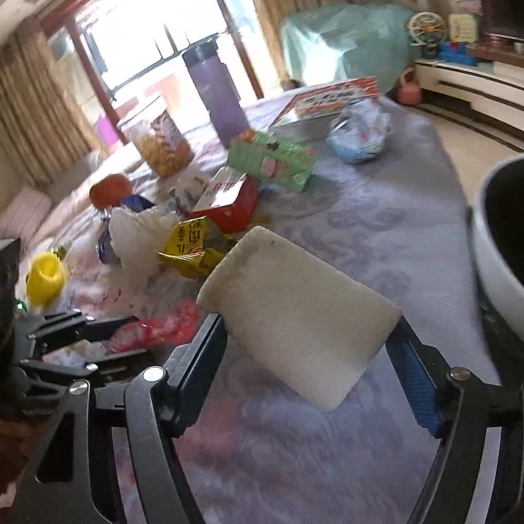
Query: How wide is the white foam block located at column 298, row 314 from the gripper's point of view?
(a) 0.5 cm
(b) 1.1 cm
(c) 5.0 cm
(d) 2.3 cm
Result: (c) 5.0 cm
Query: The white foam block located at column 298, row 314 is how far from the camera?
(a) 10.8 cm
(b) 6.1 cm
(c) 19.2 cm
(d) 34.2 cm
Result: (a) 10.8 cm
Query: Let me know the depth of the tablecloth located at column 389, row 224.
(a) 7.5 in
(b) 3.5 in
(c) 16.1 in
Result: (a) 7.5 in
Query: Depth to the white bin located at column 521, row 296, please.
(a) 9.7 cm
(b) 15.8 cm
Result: (a) 9.7 cm
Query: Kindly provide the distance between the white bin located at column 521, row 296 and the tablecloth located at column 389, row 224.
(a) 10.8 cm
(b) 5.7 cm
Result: (a) 10.8 cm
